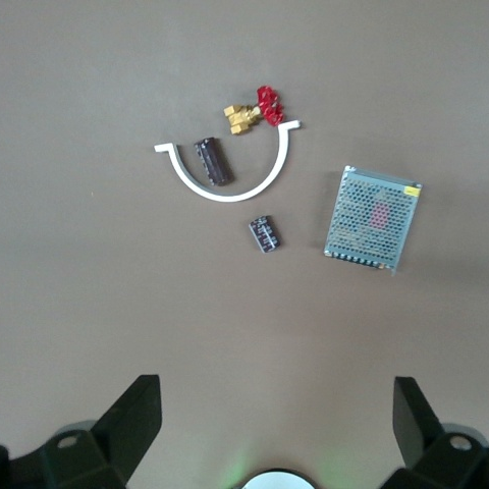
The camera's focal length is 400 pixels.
1. Quick one: left or right to line the gripper up with the small dark electrolytic capacitor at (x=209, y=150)? Answer in JSON.
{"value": "left"}
2. In a straight line, is the white curved bracket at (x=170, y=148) within 0.18 m of where the gripper's fingertips are? Answer in JSON.
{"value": false}
